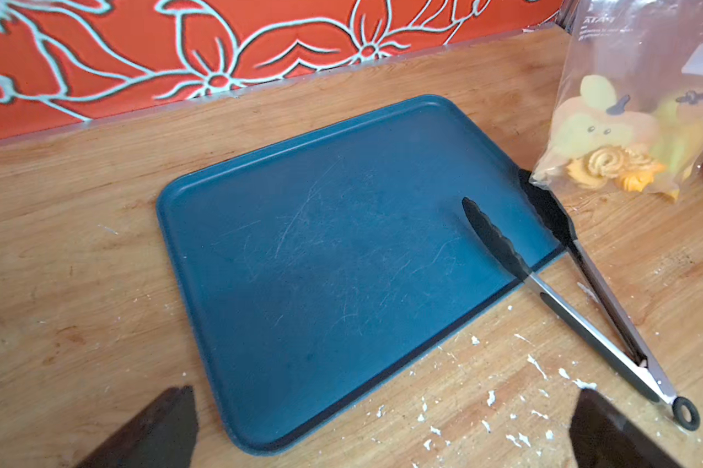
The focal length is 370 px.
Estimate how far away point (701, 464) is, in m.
0.294
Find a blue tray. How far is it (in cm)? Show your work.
Pixel: (331, 261)
Edges: (193, 327), (531, 205)
Span in pixels = √((531 - 193)² + (327 - 205)²) = 359 px
True span ≈ 36.3 cm
Distance from the camera = focal length × true span / span in pixels = 370 × 36.3 / 359 = 37.4 cm
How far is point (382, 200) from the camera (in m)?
0.409
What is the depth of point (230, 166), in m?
0.408
